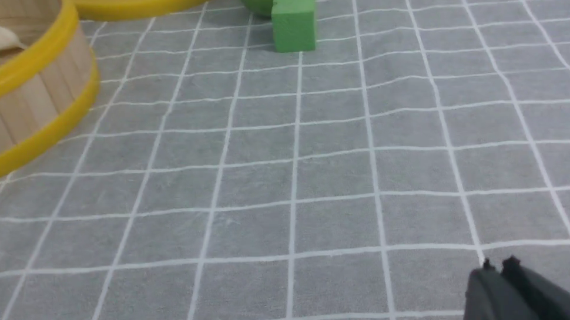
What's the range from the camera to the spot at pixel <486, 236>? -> 0.276m
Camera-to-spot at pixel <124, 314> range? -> 0.265m
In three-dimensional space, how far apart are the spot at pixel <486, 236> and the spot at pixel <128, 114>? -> 0.267m
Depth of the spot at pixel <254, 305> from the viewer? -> 0.260m
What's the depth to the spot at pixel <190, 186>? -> 0.334m
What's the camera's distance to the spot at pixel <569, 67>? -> 0.386m
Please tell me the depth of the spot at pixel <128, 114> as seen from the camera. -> 0.404m
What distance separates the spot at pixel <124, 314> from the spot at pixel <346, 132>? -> 0.180m
